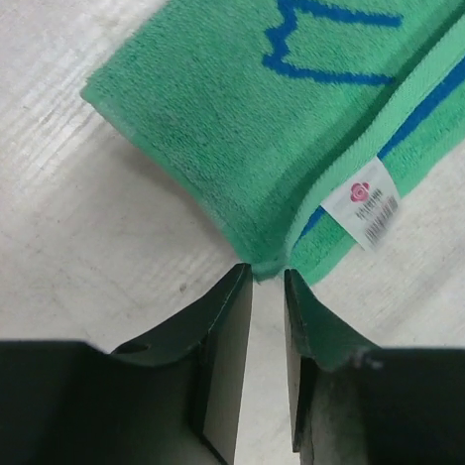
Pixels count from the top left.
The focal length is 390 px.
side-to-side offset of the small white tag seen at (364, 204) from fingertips 4.1cm right
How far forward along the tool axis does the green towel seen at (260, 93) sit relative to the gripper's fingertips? 5.4cm
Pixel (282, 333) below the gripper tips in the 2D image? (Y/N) Y
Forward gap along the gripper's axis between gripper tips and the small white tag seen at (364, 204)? 3.5cm
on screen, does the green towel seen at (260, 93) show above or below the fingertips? above
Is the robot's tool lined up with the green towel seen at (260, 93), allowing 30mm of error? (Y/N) N
